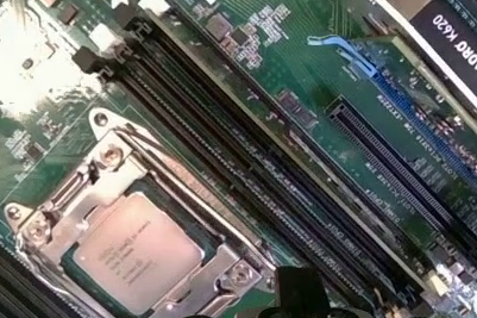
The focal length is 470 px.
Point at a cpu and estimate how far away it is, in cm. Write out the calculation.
Location: (137, 256)
Endpoints: (97, 223), (167, 292)
Size in the image = sqrt((167 - 97)^2 + (292 - 223)^2) = 98 px
Actual size: about 4.0 cm
Depth = focal length * actual size / size in the image = 470 * 4.0 / 98 = 19.2 cm
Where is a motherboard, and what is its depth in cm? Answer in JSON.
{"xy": [274, 23], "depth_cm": 17.0}
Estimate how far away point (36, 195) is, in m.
0.191
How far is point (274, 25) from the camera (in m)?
0.171
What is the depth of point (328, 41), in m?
0.155
